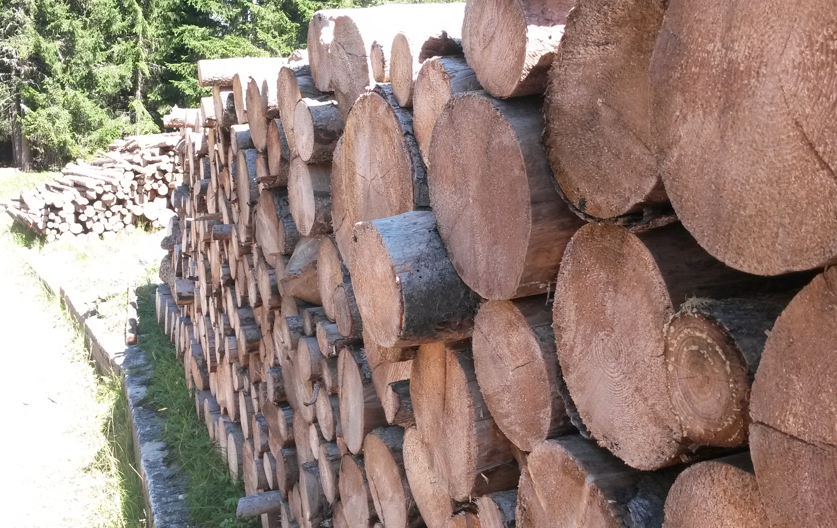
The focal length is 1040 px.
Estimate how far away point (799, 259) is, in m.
1.404
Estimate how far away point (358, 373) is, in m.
3.127
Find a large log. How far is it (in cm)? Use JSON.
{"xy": [633, 329], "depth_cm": 176.4}
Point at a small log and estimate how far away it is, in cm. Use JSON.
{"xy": [475, 186], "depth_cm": 212.0}
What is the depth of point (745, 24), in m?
1.436
